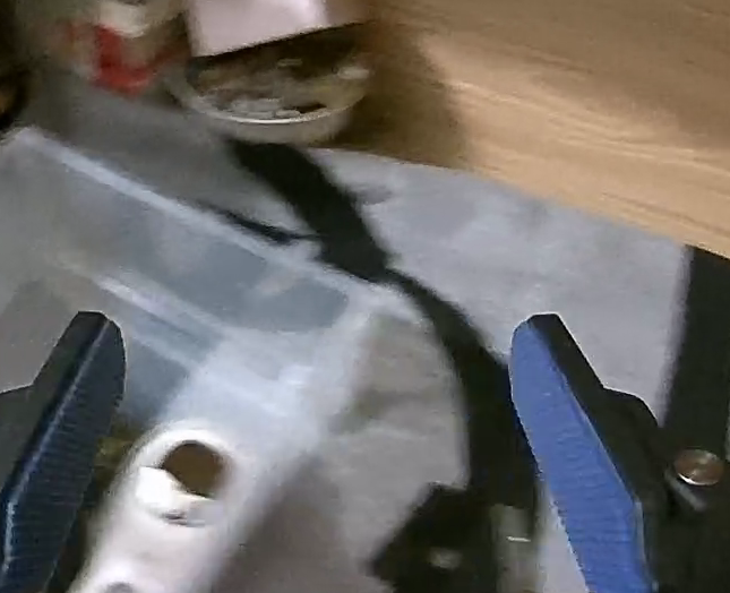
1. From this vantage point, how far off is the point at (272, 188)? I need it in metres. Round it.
0.35 metres.
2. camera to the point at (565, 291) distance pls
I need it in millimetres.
339 millimetres.
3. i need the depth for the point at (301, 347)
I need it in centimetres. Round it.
27 centimetres.
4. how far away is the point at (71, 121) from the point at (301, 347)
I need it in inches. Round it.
8 inches.
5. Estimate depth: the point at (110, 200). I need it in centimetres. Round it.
26 centimetres.
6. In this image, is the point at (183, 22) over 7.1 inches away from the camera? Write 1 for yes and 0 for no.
1
